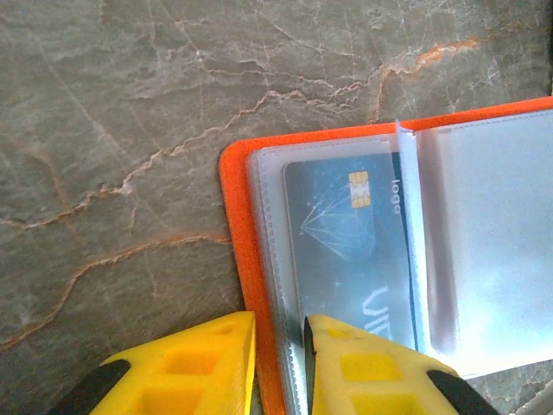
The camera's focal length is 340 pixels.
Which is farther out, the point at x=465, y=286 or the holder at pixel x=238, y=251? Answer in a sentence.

In this photo, of the point at x=465, y=286 and the holder at pixel x=238, y=251, the more distant one is the point at x=465, y=286.

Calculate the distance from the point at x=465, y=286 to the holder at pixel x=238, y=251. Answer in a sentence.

The actual distance between the point at x=465, y=286 and the holder at pixel x=238, y=251 is close to 3.4 inches.

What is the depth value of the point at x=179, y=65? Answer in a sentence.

As far as I can tell, the point at x=179, y=65 is 3.3 inches from the camera.

